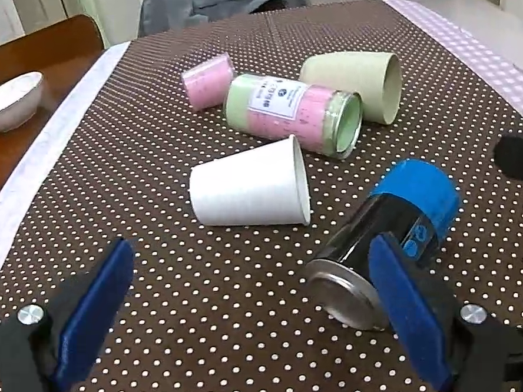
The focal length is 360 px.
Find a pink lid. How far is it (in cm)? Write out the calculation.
Position in the image: (208, 81)
Endpoints: (185, 91), (233, 75)
Size in pixels = sqrt((233 - 185)^2 + (91 - 75)^2) = 51 px
True size ≈ 6.2 cm
Distance from the camera = focal length * true size / size in pixels = 360 * 6.2 / 51 = 43.8 cm
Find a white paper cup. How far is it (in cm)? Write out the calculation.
Position in the image: (250, 184)
Endpoints: (241, 152), (256, 225)
Size in pixels = sqrt((256 - 241)^2 + (225 - 152)^2) = 75 px
True size ≈ 5.8 cm
Distance from the camera = focal length * true size / size in pixels = 360 * 5.8 / 75 = 27.8 cm
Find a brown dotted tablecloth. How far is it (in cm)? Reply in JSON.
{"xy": [223, 340], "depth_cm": 21.8}
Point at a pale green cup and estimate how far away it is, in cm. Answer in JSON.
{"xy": [372, 76], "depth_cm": 34.1}
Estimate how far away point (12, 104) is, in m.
0.53
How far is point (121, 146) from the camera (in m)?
0.44
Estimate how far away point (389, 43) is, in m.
0.55
